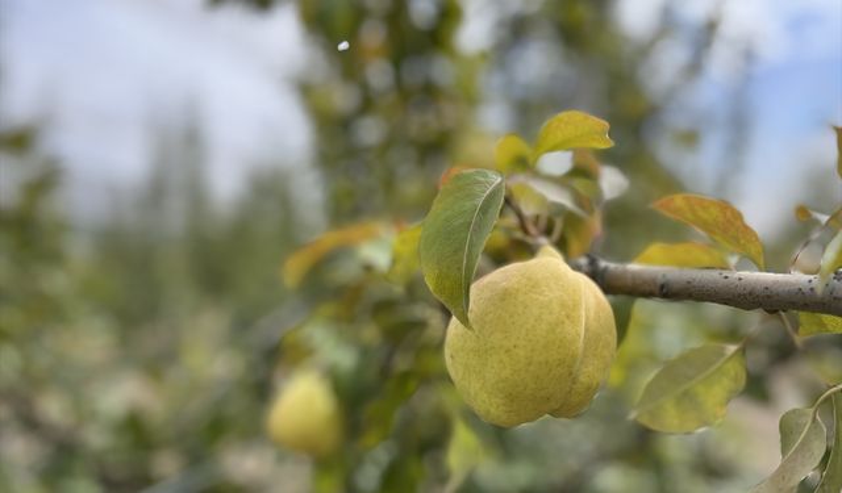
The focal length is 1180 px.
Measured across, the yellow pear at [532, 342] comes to 75 mm.
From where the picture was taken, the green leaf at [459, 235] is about 494 mm away.
